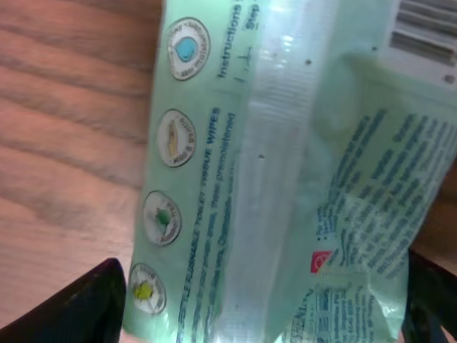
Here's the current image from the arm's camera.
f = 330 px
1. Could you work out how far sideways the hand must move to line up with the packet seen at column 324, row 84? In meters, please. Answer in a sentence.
To line the gripper up with the packet seen at column 324, row 84, it needs to move 0.014 m to the right.
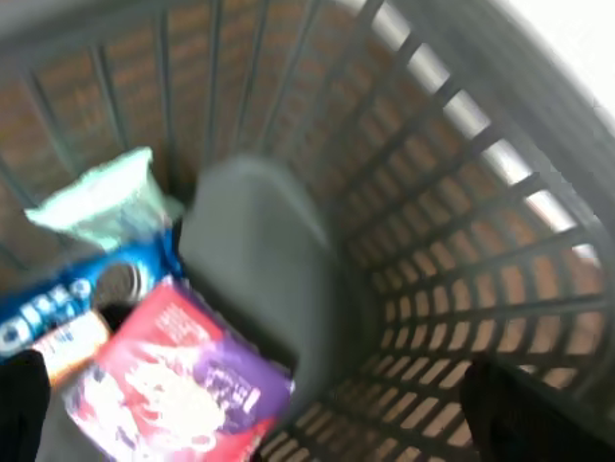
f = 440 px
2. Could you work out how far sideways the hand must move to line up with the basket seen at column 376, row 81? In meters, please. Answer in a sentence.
To line the gripper up with the basket seen at column 376, row 81, it needs to move 0.084 m to the right.
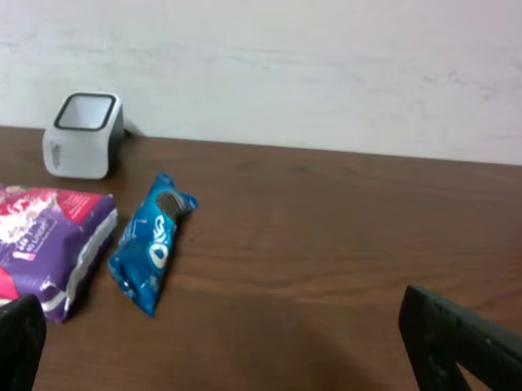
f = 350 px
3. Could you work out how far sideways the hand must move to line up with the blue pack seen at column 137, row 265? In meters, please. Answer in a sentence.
To line the gripper up with the blue pack seen at column 137, row 265, it needs to move 0.067 m to the left.
